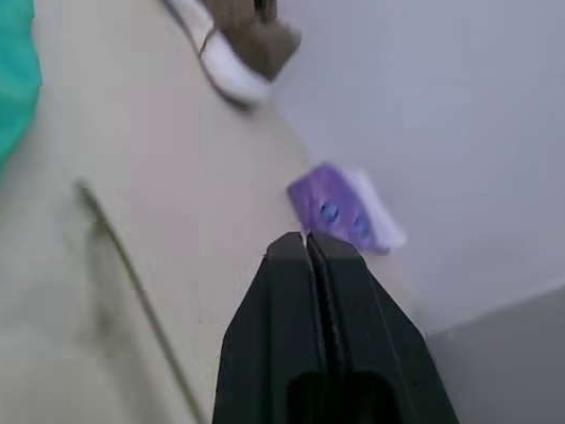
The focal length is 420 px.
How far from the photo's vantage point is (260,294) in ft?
0.244

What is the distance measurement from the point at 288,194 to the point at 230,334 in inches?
20.05

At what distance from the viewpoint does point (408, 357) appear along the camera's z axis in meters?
0.064

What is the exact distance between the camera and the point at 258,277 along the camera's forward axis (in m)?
0.079

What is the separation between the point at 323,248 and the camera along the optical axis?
0.084 m

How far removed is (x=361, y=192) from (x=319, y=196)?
4.85 inches

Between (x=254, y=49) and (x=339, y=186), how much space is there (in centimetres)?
20.0

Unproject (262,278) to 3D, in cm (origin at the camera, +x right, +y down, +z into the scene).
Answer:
(-0.4, 1.2, 7.8)

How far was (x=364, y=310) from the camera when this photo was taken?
0.069m

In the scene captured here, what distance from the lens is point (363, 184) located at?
65.0 centimetres

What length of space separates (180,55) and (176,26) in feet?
0.130

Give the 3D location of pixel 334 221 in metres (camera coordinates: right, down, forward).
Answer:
(0.062, 0.012, 0.513)

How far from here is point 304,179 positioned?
53.3 centimetres

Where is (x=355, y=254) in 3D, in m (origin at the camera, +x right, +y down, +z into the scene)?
(0.014, 0.008, 0.082)

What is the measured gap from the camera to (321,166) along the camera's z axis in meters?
0.550

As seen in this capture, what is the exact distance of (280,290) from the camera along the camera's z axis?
7.1cm

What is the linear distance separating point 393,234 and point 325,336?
0.589m

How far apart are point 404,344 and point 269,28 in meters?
0.511
